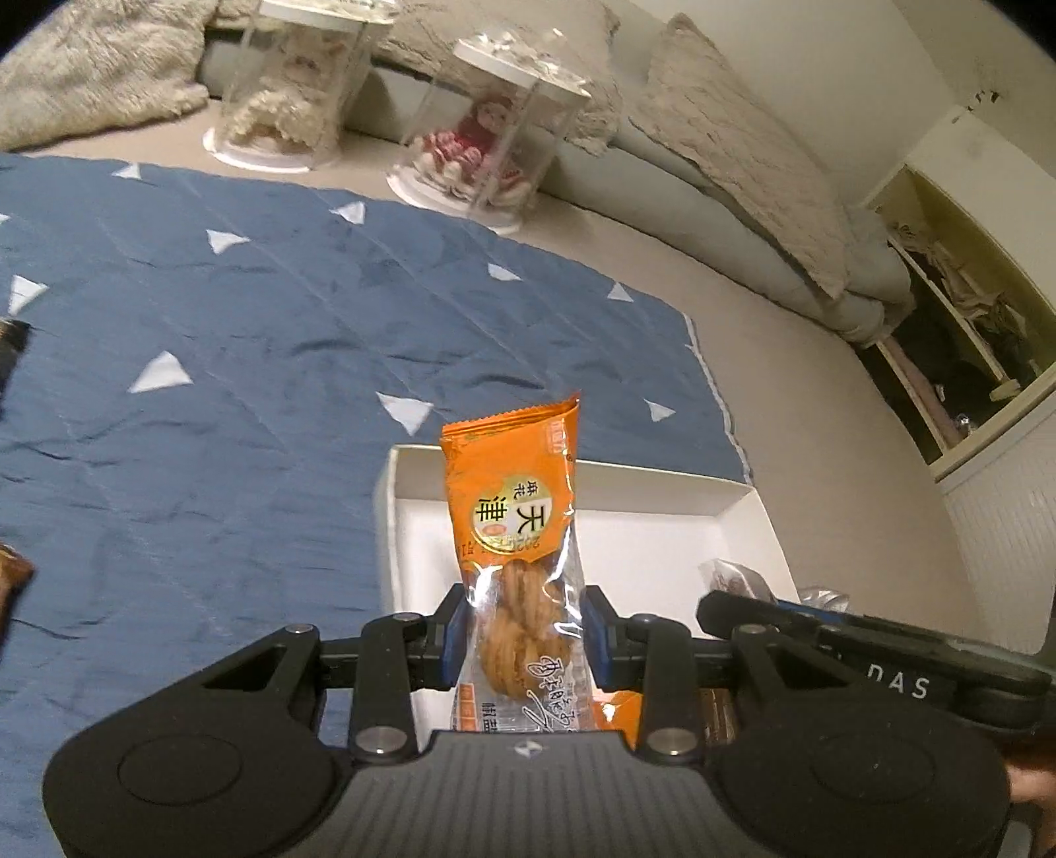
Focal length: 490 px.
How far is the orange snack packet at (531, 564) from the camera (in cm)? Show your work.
Actual size: about 3.6 cm
Opposite edges: (460, 568), (579, 562)
Size in pixels = sqrt((579 - 460)^2 + (568 - 562)^2) = 119 px
Distance = focal length * actual size / size in pixels = 490 * 3.6 / 119 = 14.8 cm
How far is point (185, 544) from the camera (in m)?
0.22
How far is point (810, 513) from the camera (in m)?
0.57
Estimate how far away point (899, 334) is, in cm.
115.9
